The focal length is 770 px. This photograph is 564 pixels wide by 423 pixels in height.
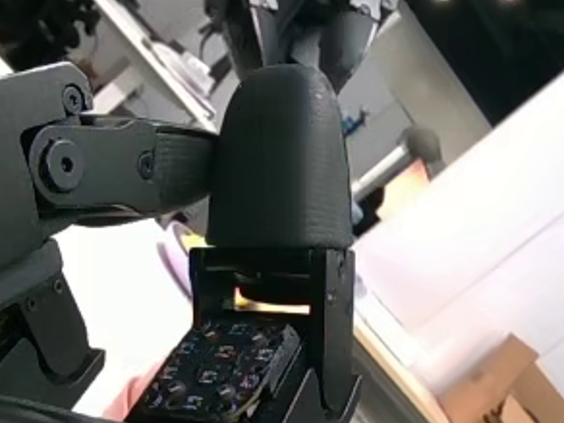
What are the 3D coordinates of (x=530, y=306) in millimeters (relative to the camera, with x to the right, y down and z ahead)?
(777, 300, 2399)

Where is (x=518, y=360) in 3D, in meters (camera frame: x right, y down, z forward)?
(0.710, 0.448, 2.277)

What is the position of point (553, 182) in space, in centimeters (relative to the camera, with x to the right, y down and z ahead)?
(82.2, -8.3, 236.5)

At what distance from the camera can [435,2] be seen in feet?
17.508

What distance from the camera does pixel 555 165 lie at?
2.359 meters

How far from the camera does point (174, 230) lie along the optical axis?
834 mm

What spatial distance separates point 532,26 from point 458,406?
3827mm

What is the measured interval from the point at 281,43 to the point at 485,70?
17.328 feet

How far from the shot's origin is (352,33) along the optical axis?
1.218 ft

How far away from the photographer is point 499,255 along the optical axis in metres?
2.375

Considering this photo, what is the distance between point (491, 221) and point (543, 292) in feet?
0.946

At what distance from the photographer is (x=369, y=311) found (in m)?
2.238

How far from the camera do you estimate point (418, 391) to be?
7.008 feet

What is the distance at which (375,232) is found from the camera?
2.341m

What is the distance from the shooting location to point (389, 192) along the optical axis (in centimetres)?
276.3
